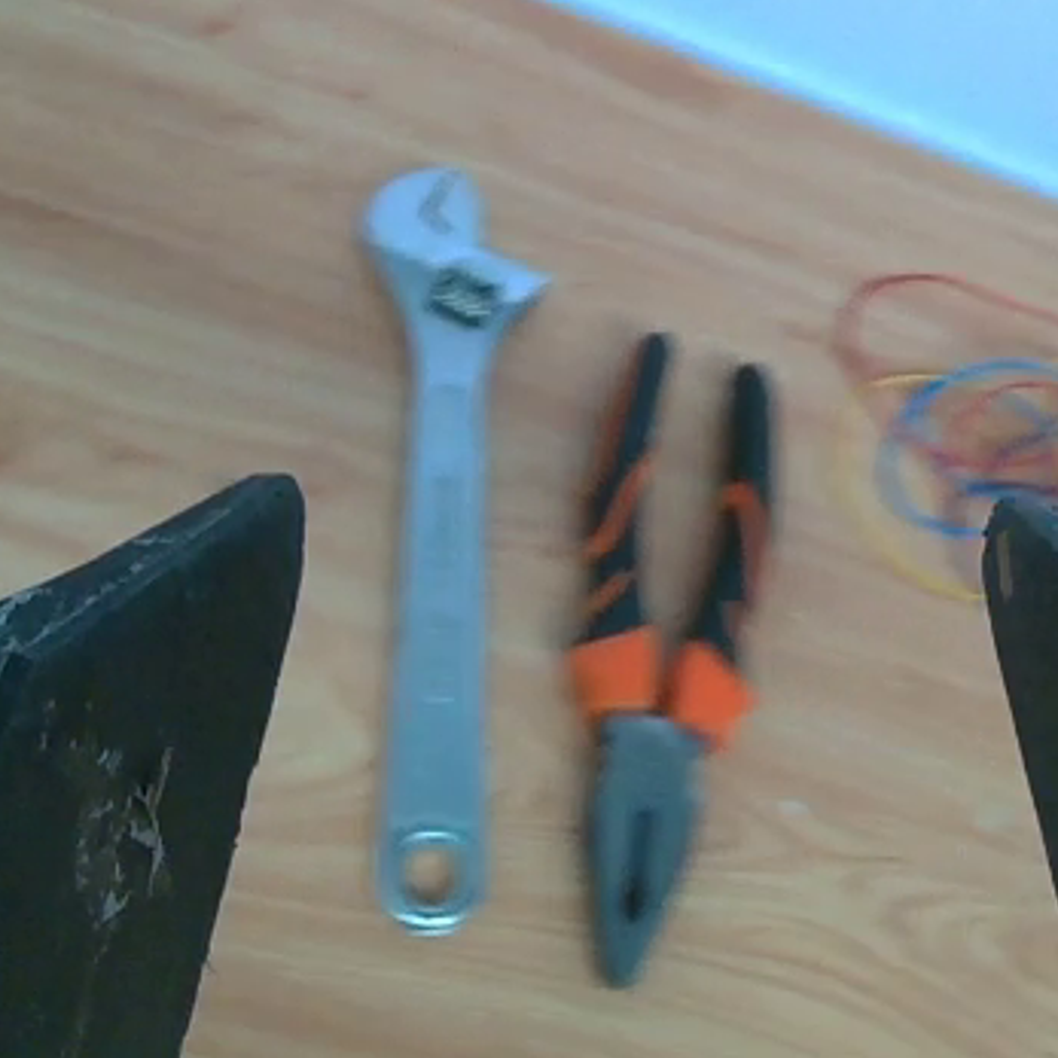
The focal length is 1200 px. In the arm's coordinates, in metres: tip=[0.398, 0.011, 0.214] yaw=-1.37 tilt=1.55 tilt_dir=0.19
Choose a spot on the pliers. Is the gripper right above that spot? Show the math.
Pliers: pixel (657, 724)
Where the gripper would land: (428, 902)
Gap right in the image ≈ 0.055 m
Gap up in the image ≈ 0.049 m
Image right, in the arm's axes = (cos(yaw), sin(yaw)) = (cos(-1.37), sin(-1.37)) = (0.199, -0.980)
Image up, in the arm's axes = (-sin(yaw), cos(yaw)) = (0.980, 0.199)
Move = gap right × image right + gap up × image up = 0.055 × (0.199, -0.980) + 0.049 × (0.980, 0.199) = (0.059, -0.044) m
Goal = tip + move = (0.398, 0.011) + (0.059, -0.044) = (0.457, -0.033) m
Length of the move = √(0.059² + (-0.044)²) = 0.074 m
Lined up (within 0.02 m)? 0.074 ≥ 0.02, so no
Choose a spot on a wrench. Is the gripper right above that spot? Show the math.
Wrench: pixel (458, 294)
Where the gripper would land: (428, 902)
Gap right in the image ≈ -0.017 m (as if seen from straight overhead; perspective puts the point's pixel right of the landing spot)
Gap up in the image ≈ 0.187 m
Image right, in the arm's axes = (cos(yaw), sin(yaw)) = (cos(-1.37), sin(-1.37)) = (0.199, -0.980)
Image up, in the arm's axes = (-sin(yaw), cos(yaw)) = (0.980, 0.199)
Move = gap right × image right + gap up × image up = -0.017 × (0.199, -0.980) + 0.187 × (0.980, 0.199) = (0.180, 0.054) m
Goal = tip + move = (0.398, 0.011) + (0.180, 0.054) = (0.578, 0.065) m
Length of the move = √(0.180² + 0.054²) = 0.188 m
Lined up (within 0.02 m)? 0.188 ≥ 0.02, so no
